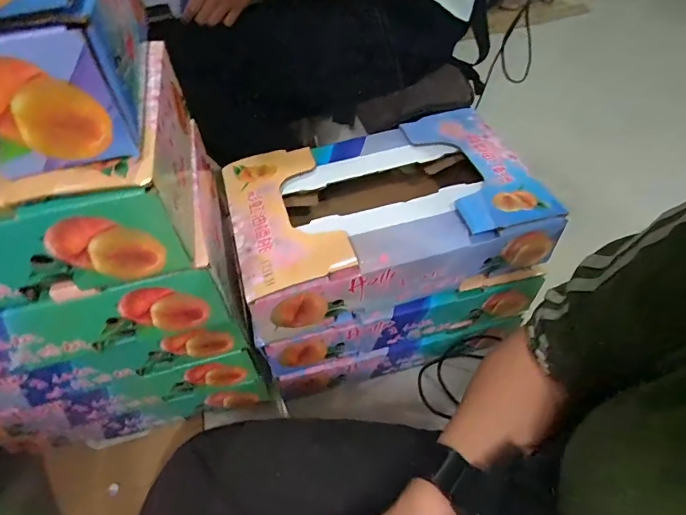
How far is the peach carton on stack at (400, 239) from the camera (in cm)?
60.6
